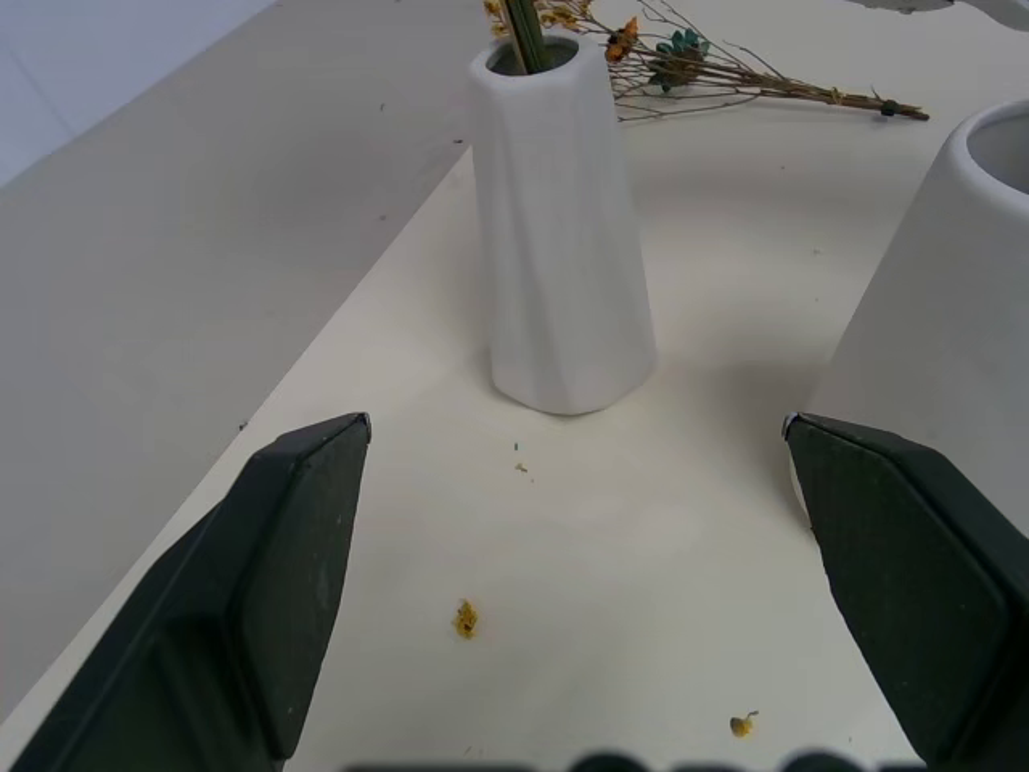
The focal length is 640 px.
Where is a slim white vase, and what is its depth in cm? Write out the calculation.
Pixel: (573, 330)
Edges: (481, 231), (635, 217)
Size in the image = sqrt((635 - 481)**2 + (231 - 217)**2) = 155 px
Physical size ~ 5.8 cm
Depth = focal length * physical size / size in the image = 640 * 5.8 / 155 = 23.9 cm
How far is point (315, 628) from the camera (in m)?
0.077
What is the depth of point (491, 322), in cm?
27.4
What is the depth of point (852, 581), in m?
0.085
